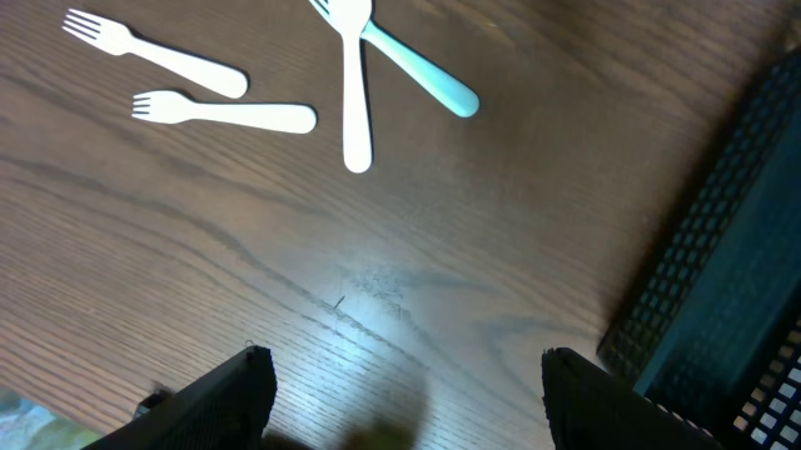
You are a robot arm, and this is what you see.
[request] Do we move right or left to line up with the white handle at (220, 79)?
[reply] My answer: left.
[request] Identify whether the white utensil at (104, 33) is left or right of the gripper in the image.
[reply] Left, that's it.
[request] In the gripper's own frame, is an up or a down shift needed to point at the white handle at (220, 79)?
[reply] You'd move up.
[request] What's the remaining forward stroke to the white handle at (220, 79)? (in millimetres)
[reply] 283 mm or so.
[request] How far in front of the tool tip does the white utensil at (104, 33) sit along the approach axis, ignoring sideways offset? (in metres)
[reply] 0.307 m from the fingertips.
